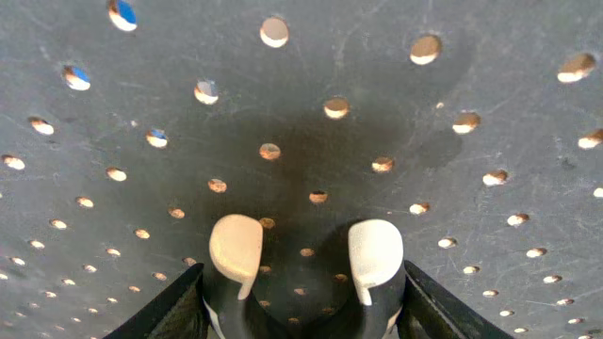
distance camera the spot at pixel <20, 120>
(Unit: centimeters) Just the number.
8.0
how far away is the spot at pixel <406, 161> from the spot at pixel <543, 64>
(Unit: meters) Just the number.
0.035
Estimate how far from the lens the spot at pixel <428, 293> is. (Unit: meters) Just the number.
0.077
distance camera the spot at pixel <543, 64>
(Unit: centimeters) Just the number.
6.5
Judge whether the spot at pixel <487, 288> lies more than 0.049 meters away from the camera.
yes
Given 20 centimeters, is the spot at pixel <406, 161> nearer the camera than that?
yes
